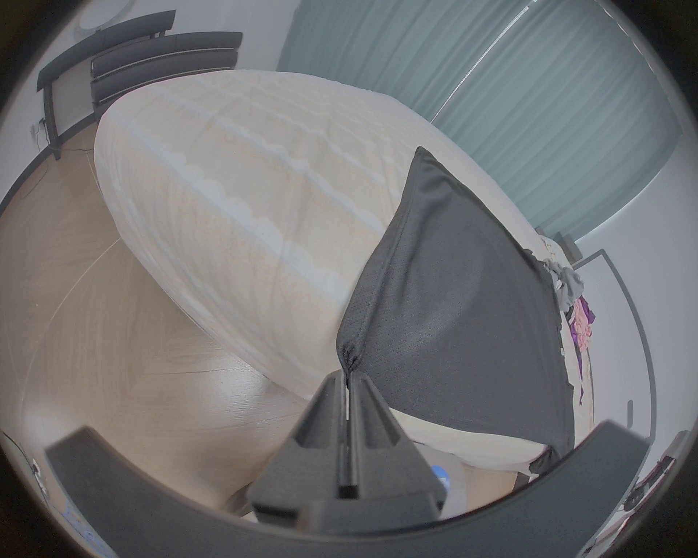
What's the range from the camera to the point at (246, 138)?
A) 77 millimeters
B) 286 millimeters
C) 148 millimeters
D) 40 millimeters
C) 148 millimeters
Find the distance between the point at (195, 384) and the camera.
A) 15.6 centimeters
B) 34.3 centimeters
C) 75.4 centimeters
B) 34.3 centimeters
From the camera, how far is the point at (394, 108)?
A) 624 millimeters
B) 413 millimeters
A) 624 millimeters
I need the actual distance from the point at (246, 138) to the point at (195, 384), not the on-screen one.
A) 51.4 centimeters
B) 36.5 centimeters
A) 51.4 centimeters
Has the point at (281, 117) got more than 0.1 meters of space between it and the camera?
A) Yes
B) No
A) Yes
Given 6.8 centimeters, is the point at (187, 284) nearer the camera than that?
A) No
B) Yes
A) No
